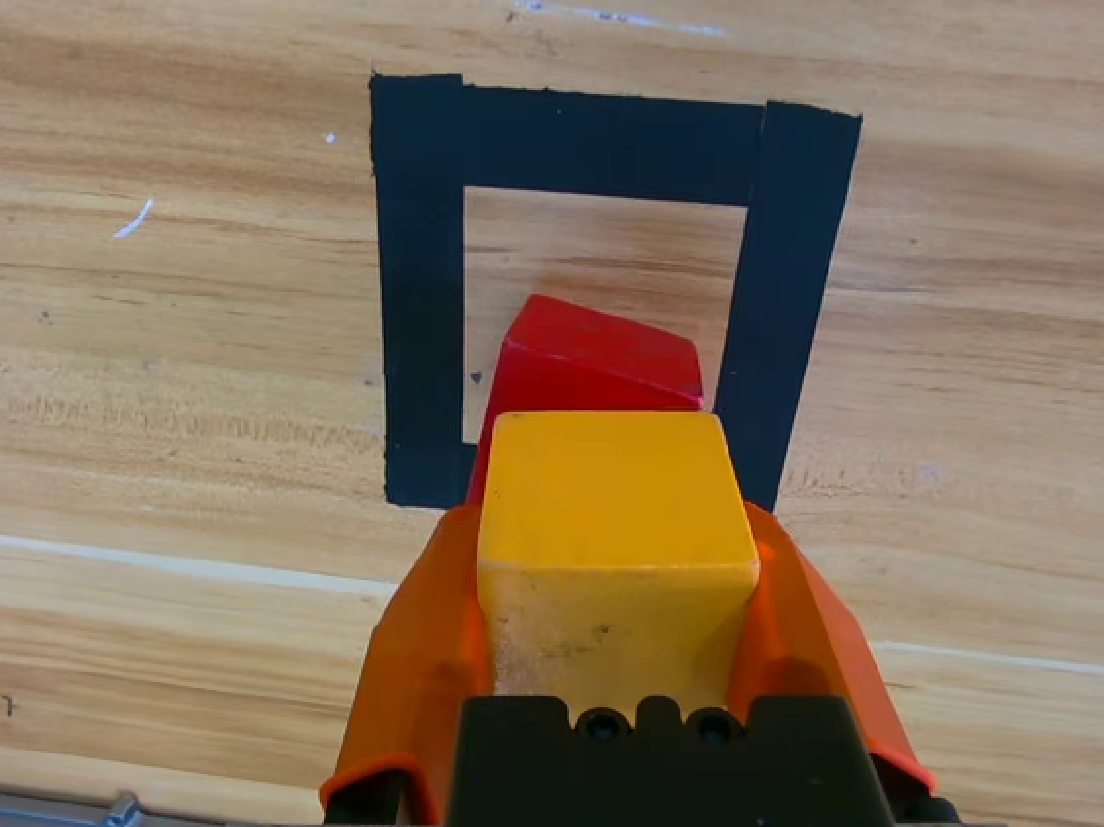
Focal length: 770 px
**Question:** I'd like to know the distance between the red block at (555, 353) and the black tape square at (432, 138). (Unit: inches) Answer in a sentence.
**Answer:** The red block at (555, 353) and the black tape square at (432, 138) sit about 2.4 inches from each other.

